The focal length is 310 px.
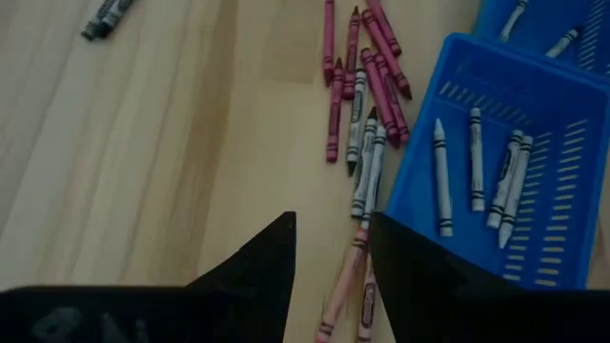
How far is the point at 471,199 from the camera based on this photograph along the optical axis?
23.1 centimetres

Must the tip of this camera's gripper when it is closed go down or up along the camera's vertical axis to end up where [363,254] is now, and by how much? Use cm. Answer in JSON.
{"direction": "down", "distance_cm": 3.9}

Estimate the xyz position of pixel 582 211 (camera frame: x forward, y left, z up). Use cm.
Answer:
(18.2, -16.4, -2.2)

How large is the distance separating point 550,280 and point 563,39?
0.704ft

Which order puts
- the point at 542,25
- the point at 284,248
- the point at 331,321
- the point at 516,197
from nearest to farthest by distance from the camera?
the point at 284,248
the point at 331,321
the point at 516,197
the point at 542,25

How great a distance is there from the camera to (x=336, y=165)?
0.240 metres

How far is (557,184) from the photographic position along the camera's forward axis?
0.207m

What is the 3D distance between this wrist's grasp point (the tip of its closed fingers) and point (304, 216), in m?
0.121

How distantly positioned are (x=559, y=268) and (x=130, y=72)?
337mm

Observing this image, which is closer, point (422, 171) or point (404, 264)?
point (404, 264)

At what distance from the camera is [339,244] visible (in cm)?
22.4

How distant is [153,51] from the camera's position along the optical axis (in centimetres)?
26.3

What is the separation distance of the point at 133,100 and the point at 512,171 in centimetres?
30.3

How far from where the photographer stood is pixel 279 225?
9.3cm

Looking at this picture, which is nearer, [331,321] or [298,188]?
[331,321]

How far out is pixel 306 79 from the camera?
25.9cm

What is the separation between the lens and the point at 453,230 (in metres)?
0.226

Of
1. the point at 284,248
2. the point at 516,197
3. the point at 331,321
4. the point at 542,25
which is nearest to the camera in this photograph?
the point at 284,248

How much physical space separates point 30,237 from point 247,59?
211mm

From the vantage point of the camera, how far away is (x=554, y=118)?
0.226 meters

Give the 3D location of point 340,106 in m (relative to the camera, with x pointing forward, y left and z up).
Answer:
(0.249, -0.027, 0.055)

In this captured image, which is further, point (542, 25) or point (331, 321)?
point (542, 25)

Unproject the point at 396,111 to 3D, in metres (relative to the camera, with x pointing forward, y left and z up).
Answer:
(0.246, -0.071, 0.050)

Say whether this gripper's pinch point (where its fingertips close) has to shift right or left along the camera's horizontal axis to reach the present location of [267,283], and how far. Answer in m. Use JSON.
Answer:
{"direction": "left", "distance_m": 0.018}

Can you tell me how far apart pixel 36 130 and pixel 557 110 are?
0.396m

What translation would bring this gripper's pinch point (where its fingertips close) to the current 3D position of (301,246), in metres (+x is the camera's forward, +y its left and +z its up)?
(0.114, 0.014, -0.033)

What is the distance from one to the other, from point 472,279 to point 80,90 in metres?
0.305
